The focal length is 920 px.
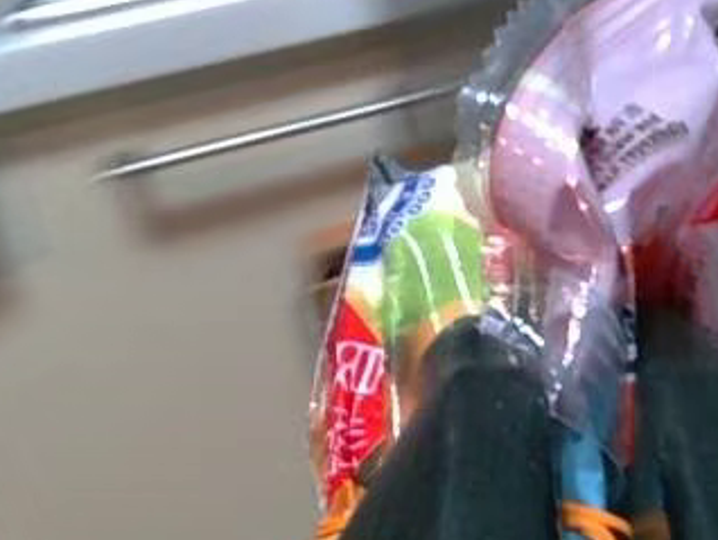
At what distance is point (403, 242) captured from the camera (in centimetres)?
11.6

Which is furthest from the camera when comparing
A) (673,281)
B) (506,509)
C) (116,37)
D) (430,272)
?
(116,37)

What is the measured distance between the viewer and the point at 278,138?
24.42 inches

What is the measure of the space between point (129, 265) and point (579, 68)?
59.4cm

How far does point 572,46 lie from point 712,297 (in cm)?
2.6

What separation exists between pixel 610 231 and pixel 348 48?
54.3cm

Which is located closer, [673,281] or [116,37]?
[673,281]

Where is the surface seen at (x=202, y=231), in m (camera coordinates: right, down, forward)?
(-0.103, -0.026, 0.643)

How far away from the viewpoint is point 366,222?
0.421ft

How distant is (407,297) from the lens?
0.112m

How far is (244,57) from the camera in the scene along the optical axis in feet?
1.945

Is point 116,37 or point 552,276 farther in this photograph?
point 116,37

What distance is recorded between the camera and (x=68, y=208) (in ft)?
2.036

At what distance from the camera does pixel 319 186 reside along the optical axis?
2.106 ft

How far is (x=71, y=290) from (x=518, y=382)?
0.609 metres

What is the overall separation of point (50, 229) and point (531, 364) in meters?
0.590

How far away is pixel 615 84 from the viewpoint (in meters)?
0.076

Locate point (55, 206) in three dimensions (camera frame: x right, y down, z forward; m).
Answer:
(-0.190, -0.041, 0.618)

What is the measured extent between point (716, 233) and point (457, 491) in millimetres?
36

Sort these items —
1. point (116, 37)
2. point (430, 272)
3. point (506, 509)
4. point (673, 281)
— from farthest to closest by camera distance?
point (116, 37)
point (430, 272)
point (673, 281)
point (506, 509)

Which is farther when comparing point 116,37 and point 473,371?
point 116,37

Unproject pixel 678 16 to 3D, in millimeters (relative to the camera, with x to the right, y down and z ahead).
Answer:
(28, -22, 77)

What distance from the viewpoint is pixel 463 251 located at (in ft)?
0.330
